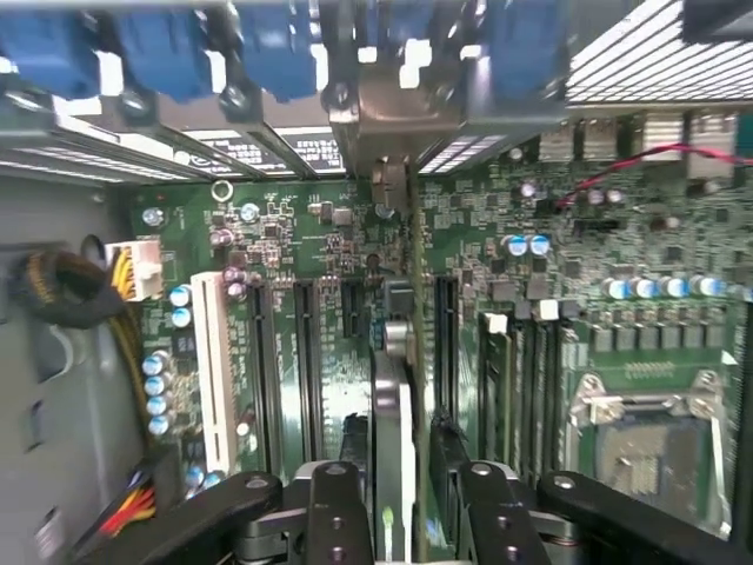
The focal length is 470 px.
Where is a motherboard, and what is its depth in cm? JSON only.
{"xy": [579, 352], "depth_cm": 21.1}
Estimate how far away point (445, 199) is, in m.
0.201
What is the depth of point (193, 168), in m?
0.162
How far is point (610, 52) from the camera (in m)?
0.110
